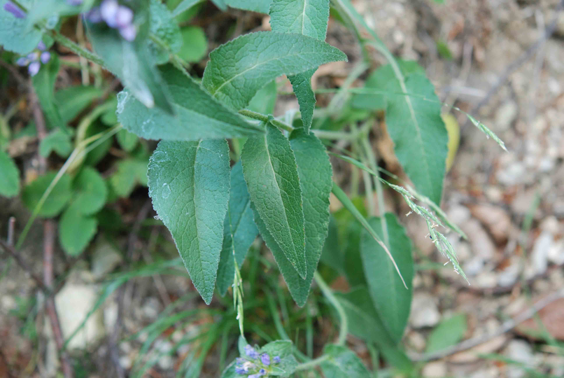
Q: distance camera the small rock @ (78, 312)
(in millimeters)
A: 368 mm
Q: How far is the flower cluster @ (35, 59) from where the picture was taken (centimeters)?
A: 28.0 cm
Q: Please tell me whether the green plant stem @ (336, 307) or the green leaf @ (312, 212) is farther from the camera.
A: the green plant stem
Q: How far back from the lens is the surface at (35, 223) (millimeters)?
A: 376 mm
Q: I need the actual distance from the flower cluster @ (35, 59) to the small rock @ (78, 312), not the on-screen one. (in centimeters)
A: 16.4 cm
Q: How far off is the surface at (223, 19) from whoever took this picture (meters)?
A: 0.405 m
